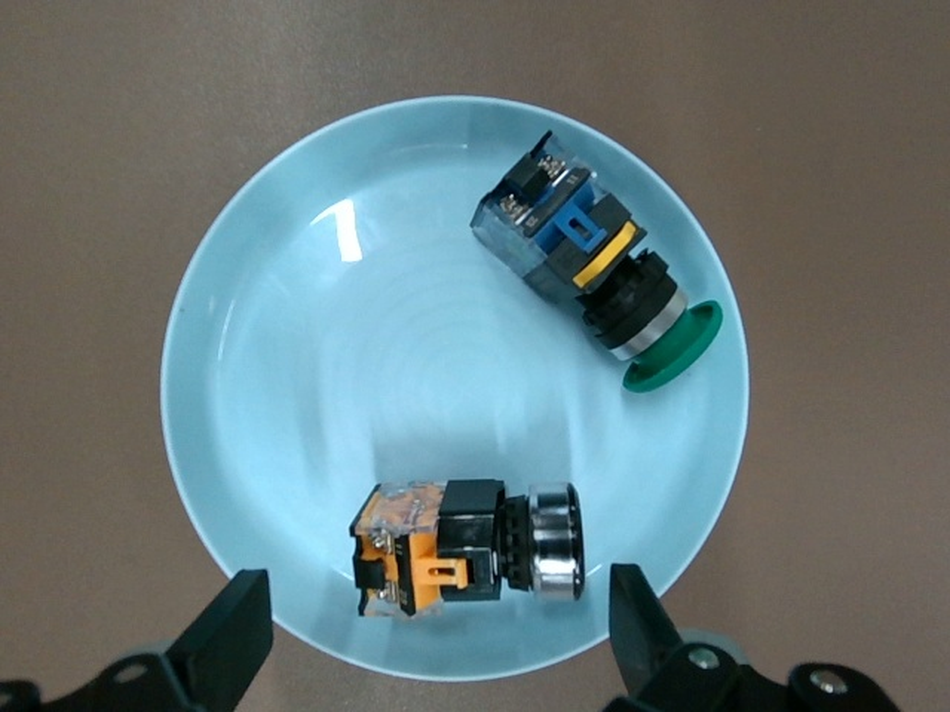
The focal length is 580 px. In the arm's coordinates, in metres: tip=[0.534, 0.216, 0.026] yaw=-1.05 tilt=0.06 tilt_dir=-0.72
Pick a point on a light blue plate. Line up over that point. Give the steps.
Light blue plate: pixel (328, 371)
Going straight down, the gripper lands at: (443, 577)
Gap right in the image ≈ -0.037 m
Gap up in the image ≈ 0.057 m
Image right, in the arm's axes = (cos(yaw), sin(yaw)) = (cos(-1.05), sin(-1.05)) = (0.498, -0.867)
Image up, in the arm's axes = (-sin(yaw), cos(yaw)) = (0.867, 0.498)
Move = gap right × image right + gap up × image up = -0.037 × (0.498, -0.867) + 0.057 × (0.867, 0.498) = (0.031, 0.060) m
Goal = tip + move = (0.534, 0.216) + (0.031, 0.060) = (0.565, 0.276) m
Distance to move = √(0.031² + 0.060²) = 0.068 m
Lined up before moving (within 0.02 m)? 0.068 ≥ 0.02, so no
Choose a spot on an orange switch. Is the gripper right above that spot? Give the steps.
Orange switch: pixel (446, 549)
Going straight down, the gripper lands at: (443, 577)
Gap right in the image ≈ 0.001 m
Gap up in the image ≈ 0.008 m
Image right, in the arm's axes = (cos(yaw), sin(yaw)) = (cos(-1.05), sin(-1.05)) = (0.498, -0.867)
Image up, in the arm's axes = (-sin(yaw), cos(yaw)) = (0.867, 0.498)
Move = gap right × image right + gap up × image up = 0.001 × (0.498, -0.867) + 0.008 × (0.867, 0.498) = (0.007, 0.003) m
Goal = tip + move = (0.534, 0.216) + (0.007, 0.003) = (0.541, 0.219) m
Distance to move = √(0.007² + 0.003²) = 0.008 m
Lined up (within 0.02 m)? 0.008 < 0.02, so yes
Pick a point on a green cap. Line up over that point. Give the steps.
Green cap: pixel (676, 349)
Going straight down, the gripper lands at: (443, 577)
Gap right in the image ≈ 0.072 m
Gap up in the image ≈ 0.064 m
Image right, in the arm's axes = (cos(yaw), sin(yaw)) = (cos(-1.05), sin(-1.05)) = (0.498, -0.867)
Image up, in the arm's axes = (-sin(yaw), cos(yaw)) = (0.867, 0.498)
Move = gap right × image right + gap up × image up = 0.072 × (0.498, -0.867) + 0.064 × (0.867, 0.498) = (0.091, -0.031) m
Goal = tip + move = (0.534, 0.216) + (0.091, -0.031) = (0.625, 0.185) m
Distance to move = √(0.091² + (-0.031)²) = 0.096 m
Lined up before moving (within 0.02 m)? 0.096 ≥ 0.02, so no
